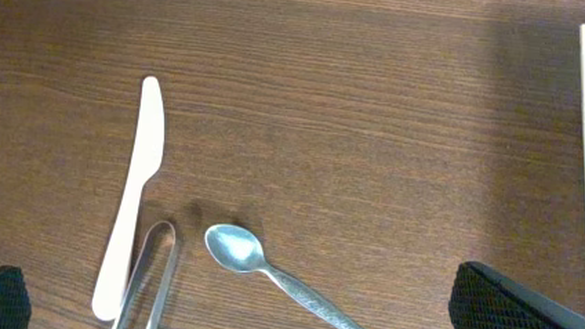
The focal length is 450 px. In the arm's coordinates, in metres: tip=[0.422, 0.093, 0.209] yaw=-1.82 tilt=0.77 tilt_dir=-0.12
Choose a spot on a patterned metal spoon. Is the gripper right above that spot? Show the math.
Patterned metal spoon: pixel (282, 281)
Going straight down, the gripper lands at: (281, 275)
Offset right in the image ≈ 0.000 m
Offset up in the image ≈ -0.003 m
Image right, in the arm's axes = (cos(yaw), sin(yaw)) = (cos(-1.82), sin(-1.82)) = (-0.247, -0.969)
Image up, in the arm's axes = (-sin(yaw), cos(yaw)) = (0.969, -0.247)
Move = offset right · image right + offset up · image up = 0.000 · (-0.247, -0.969) + (-0.003) · (0.969, -0.247) = (-0.003, 0.001) m
Target = tip + move = (0.422, 0.093) + (-0.003, 0.001) = (0.419, 0.094) m
Distance to move = √((-0.003)² + 0.001²) = 0.003 m
Lined up (within 0.02 m)? 0.003 < 0.02, so yes
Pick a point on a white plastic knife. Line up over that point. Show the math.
White plastic knife: pixel (131, 198)
Going straight down, the gripper lands at: (281, 275)
Offset right in the image ≈ -0.109 m
Offset up in the image ≈ 0.054 m
Image right, in the arm's axes = (cos(yaw), sin(yaw)) = (cos(-1.82), sin(-1.82)) = (-0.247, -0.969)
Image up, in the arm's axes = (-sin(yaw), cos(yaw)) = (0.969, -0.247)
Move = offset right · image right + offset up · image up = -0.109 · (-0.247, -0.969) + 0.054 · (0.969, -0.247) = (0.079, 0.092) m
Target = tip + move = (0.422, 0.093) + (0.079, 0.092) = (0.501, 0.185) m
Distance to move = √(0.079² + 0.092²) = 0.121 m
Lined up to begin with (within 0.02 m)? 0.121 ≥ 0.02, so no
